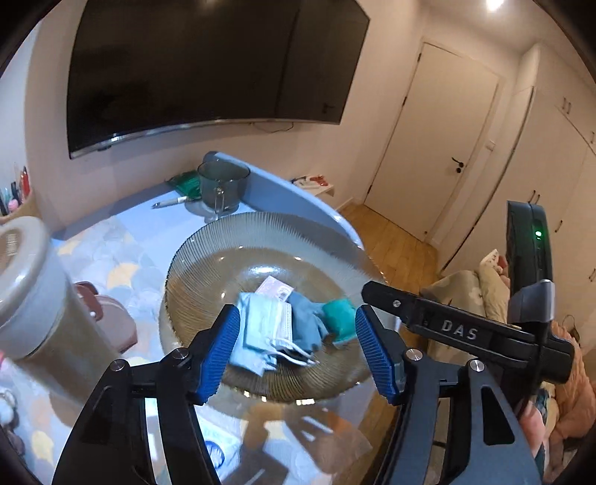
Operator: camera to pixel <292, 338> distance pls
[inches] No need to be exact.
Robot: I'd say 9 inches.
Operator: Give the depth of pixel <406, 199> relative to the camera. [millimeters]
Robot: Depth: 2197 millimeters.
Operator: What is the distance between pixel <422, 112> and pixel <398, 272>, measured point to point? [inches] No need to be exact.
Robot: Just about 62 inches.
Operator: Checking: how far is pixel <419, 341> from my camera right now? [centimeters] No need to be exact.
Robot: Approximately 117 centimeters.
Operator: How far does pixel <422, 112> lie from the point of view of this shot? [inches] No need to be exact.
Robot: Its depth is about 66 inches.
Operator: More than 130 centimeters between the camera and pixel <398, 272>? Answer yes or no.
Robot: yes
